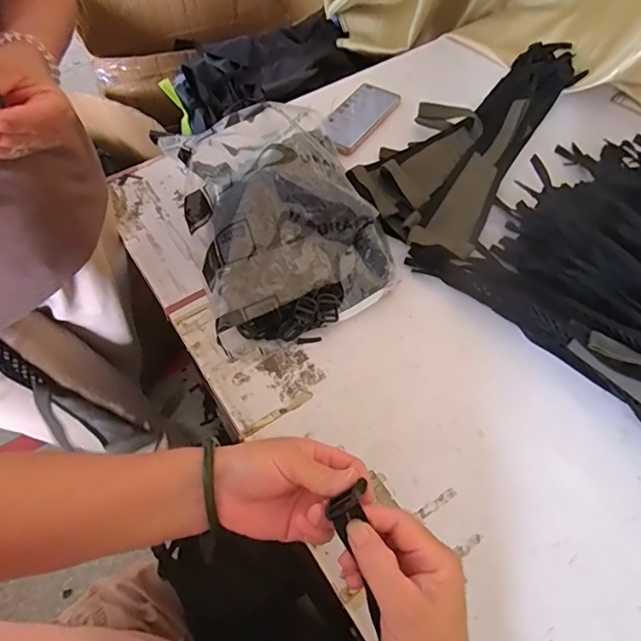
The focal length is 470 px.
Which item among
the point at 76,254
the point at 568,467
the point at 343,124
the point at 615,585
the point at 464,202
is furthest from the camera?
the point at 343,124

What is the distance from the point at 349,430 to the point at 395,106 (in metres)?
0.550

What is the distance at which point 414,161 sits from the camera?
62.9 centimetres

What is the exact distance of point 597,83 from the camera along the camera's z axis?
0.730 meters

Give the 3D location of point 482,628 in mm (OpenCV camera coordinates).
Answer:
(140, 266, 411)

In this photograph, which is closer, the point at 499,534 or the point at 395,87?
the point at 499,534

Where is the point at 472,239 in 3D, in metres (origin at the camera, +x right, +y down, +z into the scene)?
(0.190, -0.102, 0.591)

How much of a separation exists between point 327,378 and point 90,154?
1.223ft

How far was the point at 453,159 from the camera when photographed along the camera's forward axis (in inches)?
25.47

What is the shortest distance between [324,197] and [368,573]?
450 mm

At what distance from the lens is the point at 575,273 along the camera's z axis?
21.04 inches

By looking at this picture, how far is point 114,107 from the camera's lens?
3.698ft

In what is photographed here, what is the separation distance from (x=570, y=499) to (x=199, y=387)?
3.377 feet

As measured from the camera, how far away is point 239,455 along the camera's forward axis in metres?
0.361

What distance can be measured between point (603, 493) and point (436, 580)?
25.9 centimetres

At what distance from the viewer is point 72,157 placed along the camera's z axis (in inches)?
20.59

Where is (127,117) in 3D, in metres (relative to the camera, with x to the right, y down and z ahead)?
(-0.464, -0.489, 1.135)

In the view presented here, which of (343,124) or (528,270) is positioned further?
(343,124)

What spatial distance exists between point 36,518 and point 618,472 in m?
0.513

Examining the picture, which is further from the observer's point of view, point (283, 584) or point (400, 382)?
point (400, 382)

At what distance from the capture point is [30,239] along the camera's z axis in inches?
18.75

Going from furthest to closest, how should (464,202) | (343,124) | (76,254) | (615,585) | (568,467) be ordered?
(343,124) > (464,202) > (76,254) > (568,467) > (615,585)

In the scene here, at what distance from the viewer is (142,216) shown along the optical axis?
659 millimetres
